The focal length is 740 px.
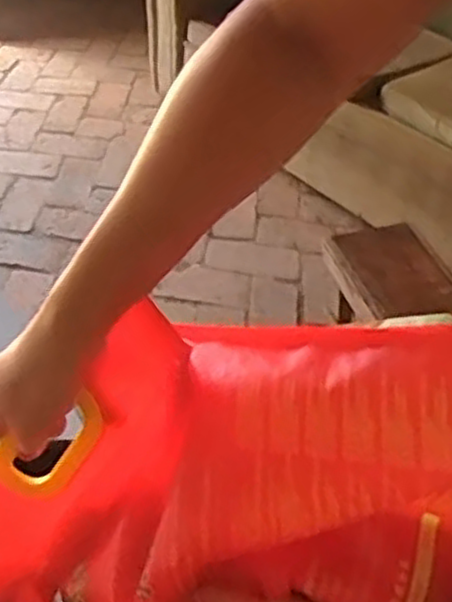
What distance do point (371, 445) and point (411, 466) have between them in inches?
0.90

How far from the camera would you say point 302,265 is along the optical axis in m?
1.917

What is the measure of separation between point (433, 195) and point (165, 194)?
1.483 m

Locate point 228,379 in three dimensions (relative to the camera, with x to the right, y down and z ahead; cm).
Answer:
(-0.1, 4.7, 49.4)

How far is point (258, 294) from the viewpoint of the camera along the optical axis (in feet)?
6.238

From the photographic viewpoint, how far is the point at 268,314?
1896mm

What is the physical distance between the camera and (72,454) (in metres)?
0.521

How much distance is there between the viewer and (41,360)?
1.410 feet

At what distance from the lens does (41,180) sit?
214.0 cm

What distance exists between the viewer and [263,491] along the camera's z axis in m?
0.471

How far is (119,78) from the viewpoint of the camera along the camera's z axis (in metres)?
2.702

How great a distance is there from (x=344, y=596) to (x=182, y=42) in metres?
2.059

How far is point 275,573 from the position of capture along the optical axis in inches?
19.98

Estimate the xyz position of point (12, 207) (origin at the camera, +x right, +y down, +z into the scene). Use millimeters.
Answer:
(-608, -265, 2029)

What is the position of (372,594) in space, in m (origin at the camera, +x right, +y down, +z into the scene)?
(0.081, 0.166, 0.491)

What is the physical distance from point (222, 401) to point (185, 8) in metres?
1.859
